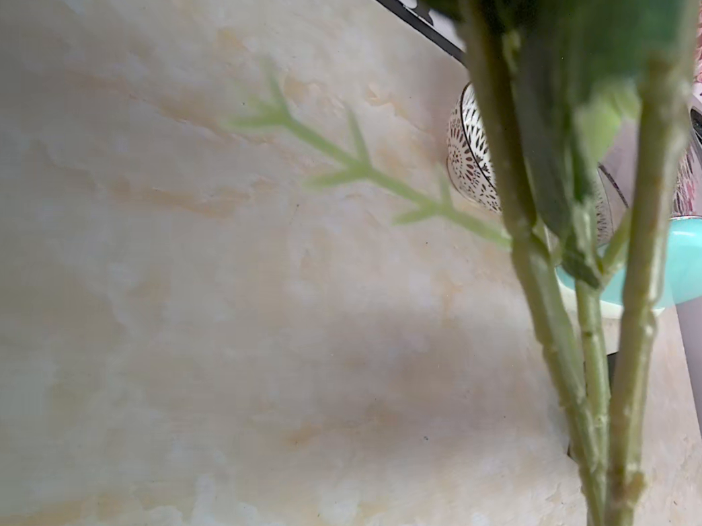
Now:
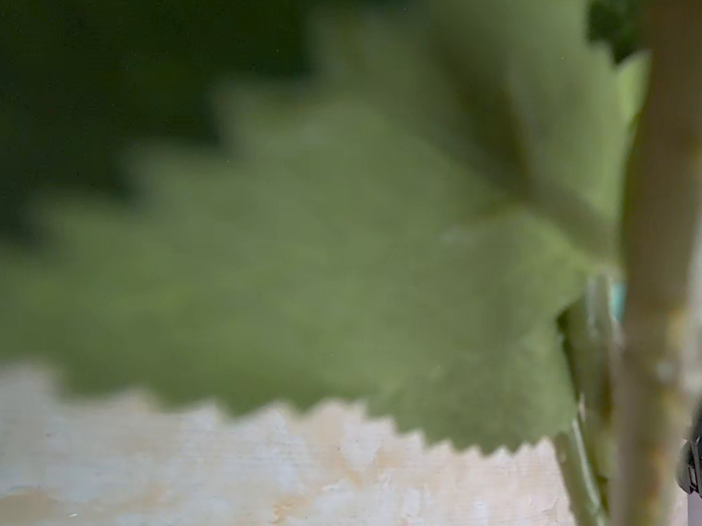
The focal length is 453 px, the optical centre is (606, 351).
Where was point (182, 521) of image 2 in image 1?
out of view
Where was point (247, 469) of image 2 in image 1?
out of view
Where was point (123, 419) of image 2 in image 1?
out of view
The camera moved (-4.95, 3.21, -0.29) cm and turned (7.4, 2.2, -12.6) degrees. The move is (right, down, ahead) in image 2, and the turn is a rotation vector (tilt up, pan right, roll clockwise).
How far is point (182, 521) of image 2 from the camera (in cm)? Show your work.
Match in image 1: out of view, so can't triangulate
Depth by eye ≈ 18.6 cm
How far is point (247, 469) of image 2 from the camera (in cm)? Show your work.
Match in image 1: out of view, so can't triangulate
Depth by eye ≈ 20.8 cm
